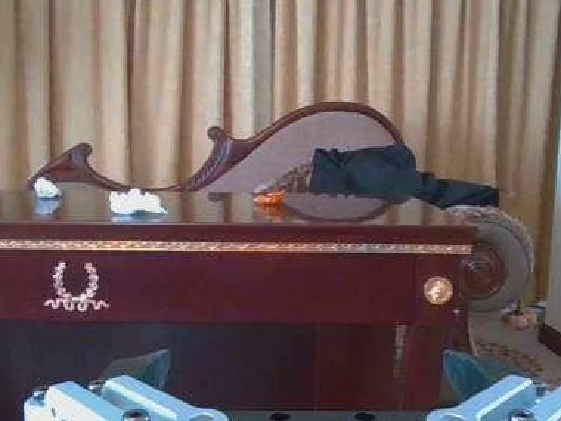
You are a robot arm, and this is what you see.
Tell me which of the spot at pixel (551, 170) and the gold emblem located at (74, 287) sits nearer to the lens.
gold emblem located at (74, 287)
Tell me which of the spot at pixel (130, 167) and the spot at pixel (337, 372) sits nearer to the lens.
spot at pixel (337, 372)
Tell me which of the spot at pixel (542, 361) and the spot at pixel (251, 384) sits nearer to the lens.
spot at pixel (251, 384)
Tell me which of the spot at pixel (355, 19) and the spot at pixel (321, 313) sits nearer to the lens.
spot at pixel (321, 313)
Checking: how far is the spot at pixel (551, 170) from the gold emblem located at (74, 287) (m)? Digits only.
2.75
